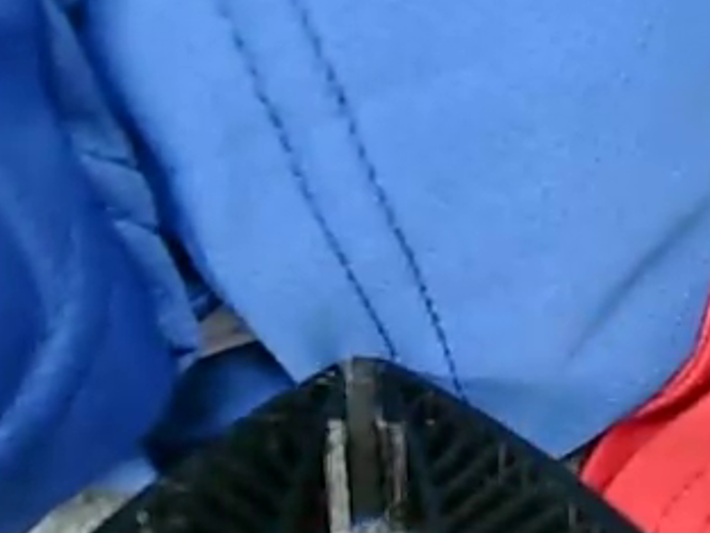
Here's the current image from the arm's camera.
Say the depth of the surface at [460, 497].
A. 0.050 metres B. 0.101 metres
B
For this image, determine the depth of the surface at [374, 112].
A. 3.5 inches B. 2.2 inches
A
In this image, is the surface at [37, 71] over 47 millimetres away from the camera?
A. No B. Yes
B
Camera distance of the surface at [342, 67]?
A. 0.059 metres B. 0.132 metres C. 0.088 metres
C
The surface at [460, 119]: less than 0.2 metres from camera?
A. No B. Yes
B
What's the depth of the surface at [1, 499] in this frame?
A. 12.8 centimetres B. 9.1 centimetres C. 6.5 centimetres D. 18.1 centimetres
B
